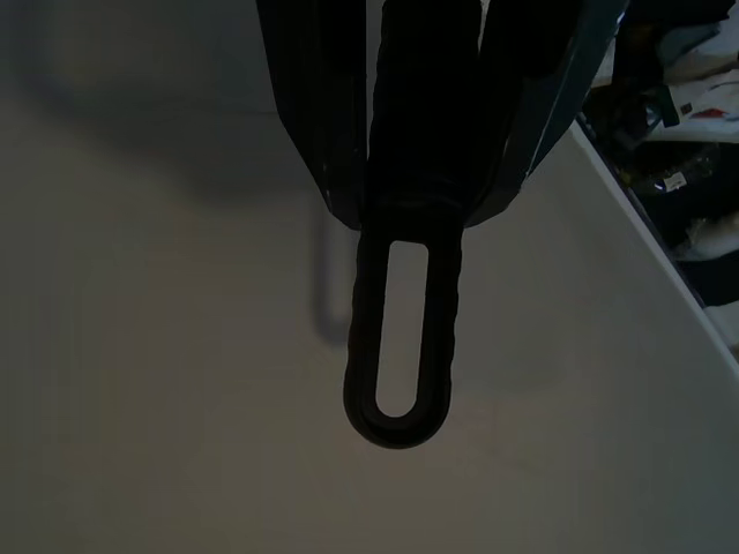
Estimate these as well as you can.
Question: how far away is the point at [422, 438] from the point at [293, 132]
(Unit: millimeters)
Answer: About 57 mm, straight-line.

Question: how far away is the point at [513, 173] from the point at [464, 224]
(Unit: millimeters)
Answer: About 15 mm, straight-line.

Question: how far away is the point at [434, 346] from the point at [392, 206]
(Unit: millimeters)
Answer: About 28 mm, straight-line.

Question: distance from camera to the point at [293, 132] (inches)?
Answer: That's 2.9 in.

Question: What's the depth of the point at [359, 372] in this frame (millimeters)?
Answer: It's 84 mm away.

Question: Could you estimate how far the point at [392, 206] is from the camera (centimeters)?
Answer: About 8.6 cm from the camera.

